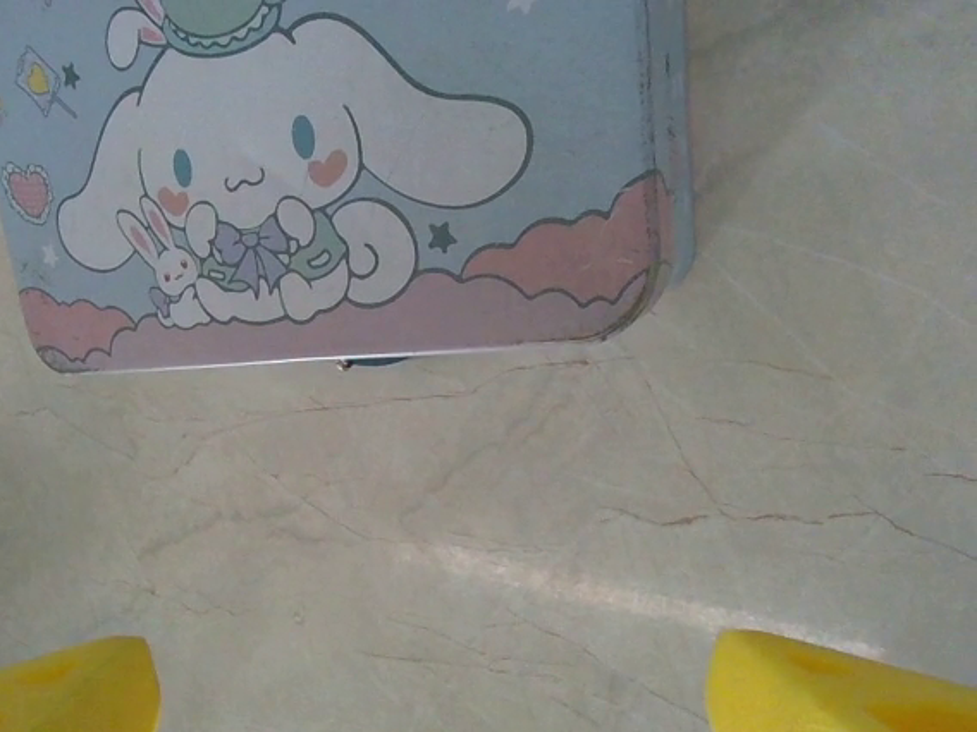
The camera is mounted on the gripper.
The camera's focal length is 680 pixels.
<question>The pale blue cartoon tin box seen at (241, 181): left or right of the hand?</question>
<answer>Left.</answer>
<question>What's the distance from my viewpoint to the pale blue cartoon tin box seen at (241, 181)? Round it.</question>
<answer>6 in.</answer>
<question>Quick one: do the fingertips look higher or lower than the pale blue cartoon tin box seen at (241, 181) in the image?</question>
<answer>Lower.</answer>
